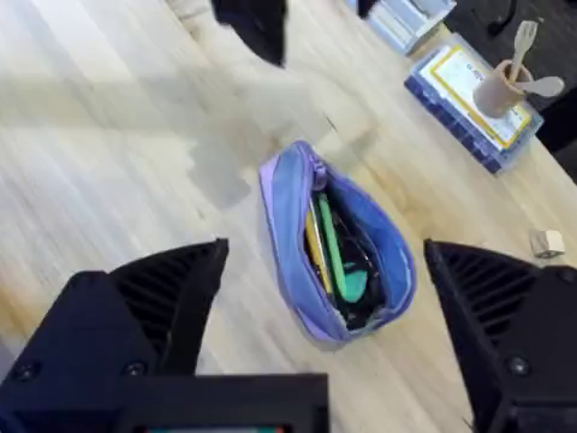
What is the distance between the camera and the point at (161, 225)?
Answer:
0.462 metres
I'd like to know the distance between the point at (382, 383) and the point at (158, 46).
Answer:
0.465 metres
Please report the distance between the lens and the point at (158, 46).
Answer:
0.535 metres
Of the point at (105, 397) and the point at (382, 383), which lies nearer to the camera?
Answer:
the point at (105, 397)
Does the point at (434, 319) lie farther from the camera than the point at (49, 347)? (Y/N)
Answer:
Y
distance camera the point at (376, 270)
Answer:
0.461 metres
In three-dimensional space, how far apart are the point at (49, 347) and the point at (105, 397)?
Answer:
0.027 metres
